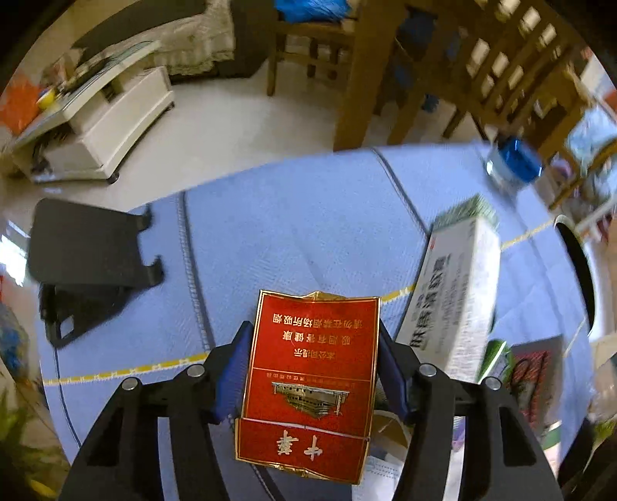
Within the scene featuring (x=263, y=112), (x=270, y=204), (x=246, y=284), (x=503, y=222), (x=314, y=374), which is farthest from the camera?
(x=263, y=112)

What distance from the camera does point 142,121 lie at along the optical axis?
28.80 inches

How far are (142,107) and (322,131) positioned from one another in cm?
85.4

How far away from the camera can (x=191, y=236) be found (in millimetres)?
145

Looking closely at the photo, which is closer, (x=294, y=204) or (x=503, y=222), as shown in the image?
(x=294, y=204)

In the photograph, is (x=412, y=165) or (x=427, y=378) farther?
(x=412, y=165)

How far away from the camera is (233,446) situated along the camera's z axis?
0.329ft

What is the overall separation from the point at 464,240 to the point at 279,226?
11.9cm

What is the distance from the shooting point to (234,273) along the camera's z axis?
0.139 metres

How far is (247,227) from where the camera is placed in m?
0.150

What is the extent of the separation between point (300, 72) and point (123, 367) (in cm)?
157.1

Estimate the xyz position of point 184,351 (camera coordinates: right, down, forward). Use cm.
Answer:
(-7.4, 5.0, 11.9)

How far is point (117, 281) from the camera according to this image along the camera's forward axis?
10.9cm

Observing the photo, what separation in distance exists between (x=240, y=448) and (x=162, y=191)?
34.18 inches

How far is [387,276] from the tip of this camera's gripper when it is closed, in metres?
0.059

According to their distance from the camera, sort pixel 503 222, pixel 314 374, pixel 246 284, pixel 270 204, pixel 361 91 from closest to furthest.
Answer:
1. pixel 314 374
2. pixel 246 284
3. pixel 270 204
4. pixel 503 222
5. pixel 361 91

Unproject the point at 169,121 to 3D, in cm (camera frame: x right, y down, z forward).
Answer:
(-68.6, -70.8, 84.9)

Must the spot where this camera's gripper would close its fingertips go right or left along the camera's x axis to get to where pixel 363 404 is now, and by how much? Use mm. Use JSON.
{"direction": "right", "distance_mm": 23}

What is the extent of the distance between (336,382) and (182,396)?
0.062 m

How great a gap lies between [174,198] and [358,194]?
0.140 metres

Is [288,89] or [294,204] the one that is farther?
[288,89]

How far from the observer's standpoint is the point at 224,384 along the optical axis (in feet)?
0.238

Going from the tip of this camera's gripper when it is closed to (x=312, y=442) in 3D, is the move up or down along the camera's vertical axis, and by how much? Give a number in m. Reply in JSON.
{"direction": "down", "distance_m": 0.039}

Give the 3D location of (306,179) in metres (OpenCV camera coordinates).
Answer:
(-0.002, -0.064, 0.168)

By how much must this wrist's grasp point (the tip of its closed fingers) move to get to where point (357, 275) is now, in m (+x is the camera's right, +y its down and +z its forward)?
(0.030, -0.028, 0.014)

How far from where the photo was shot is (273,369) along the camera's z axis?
0.101 metres

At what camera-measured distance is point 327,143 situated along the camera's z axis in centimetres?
83.3
